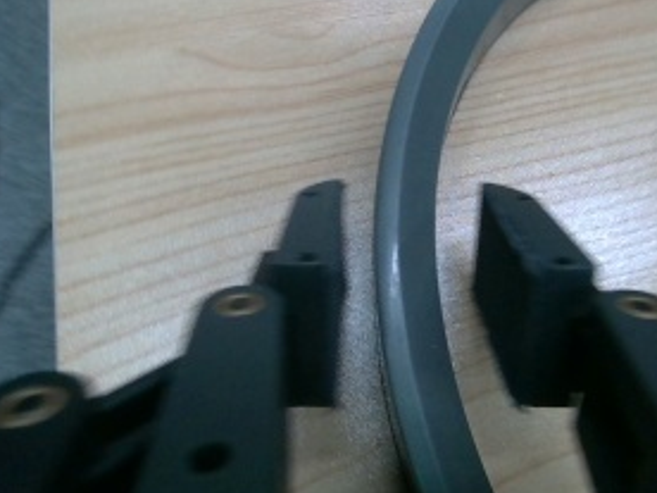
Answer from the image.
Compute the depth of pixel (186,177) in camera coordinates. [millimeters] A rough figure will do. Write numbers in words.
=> One hundred twenty-four millimetres
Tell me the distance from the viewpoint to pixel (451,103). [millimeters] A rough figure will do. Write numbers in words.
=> One hundred six millimetres
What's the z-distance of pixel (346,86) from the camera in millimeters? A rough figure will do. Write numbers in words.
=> One hundred thirty-one millimetres
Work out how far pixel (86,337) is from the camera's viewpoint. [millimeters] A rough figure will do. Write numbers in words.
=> One hundred eleven millimetres
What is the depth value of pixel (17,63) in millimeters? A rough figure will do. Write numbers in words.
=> Nine hundred forty-three millimetres
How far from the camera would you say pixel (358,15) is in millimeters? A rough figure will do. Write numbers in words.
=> One hundred thirty-nine millimetres
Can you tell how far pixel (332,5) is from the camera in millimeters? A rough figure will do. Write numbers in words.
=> One hundred forty-one millimetres
